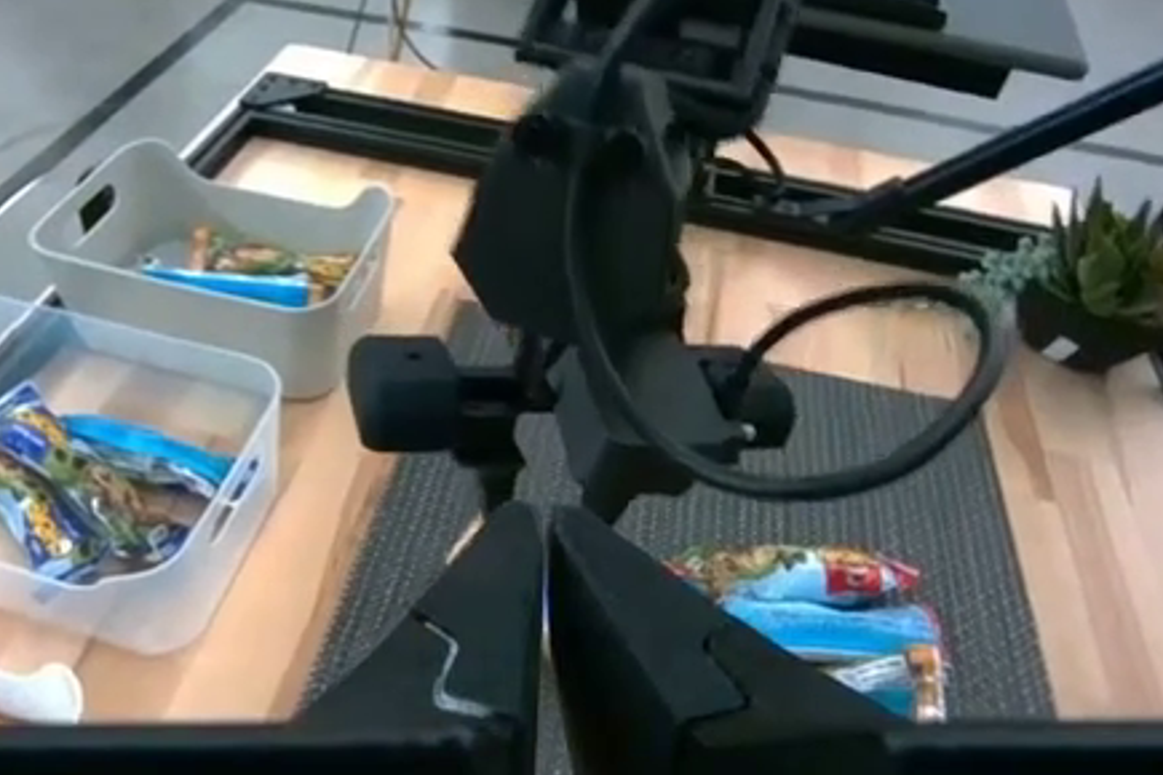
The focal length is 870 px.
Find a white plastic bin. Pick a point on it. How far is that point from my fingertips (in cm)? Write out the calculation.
Where the fingertips would meet: at (545, 541), depth ~ 11.0 cm
White plastic bin: at (156, 196), depth ~ 60.7 cm
Ahead = object depth - fingertip depth = 60.7 - 11.0 = 49.7 cm
Right of the fingertips ~ -22.7 cm
Down from the fingertips ~ -15.5 cm
Distance = sqrt(ahead**2 + right**2 + down**2) = sqrt(49.7**2 + (-22.7)**2 + (-15.5)**2) = 56.8 cm
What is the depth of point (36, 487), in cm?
44.3
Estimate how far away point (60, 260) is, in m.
0.499
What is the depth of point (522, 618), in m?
0.074
